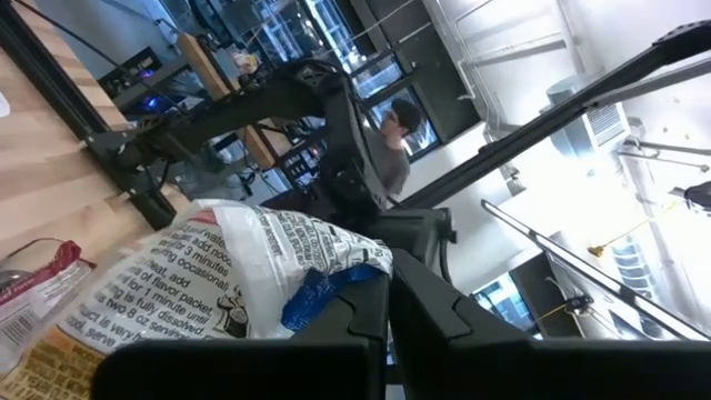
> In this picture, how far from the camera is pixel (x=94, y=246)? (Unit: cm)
52
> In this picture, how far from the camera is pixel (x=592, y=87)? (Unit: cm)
67
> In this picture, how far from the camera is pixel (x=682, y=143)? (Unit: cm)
244
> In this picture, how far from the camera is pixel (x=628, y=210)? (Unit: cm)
313
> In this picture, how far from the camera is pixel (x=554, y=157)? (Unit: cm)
357
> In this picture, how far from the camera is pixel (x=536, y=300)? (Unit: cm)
502
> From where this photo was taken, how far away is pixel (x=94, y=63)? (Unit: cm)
242
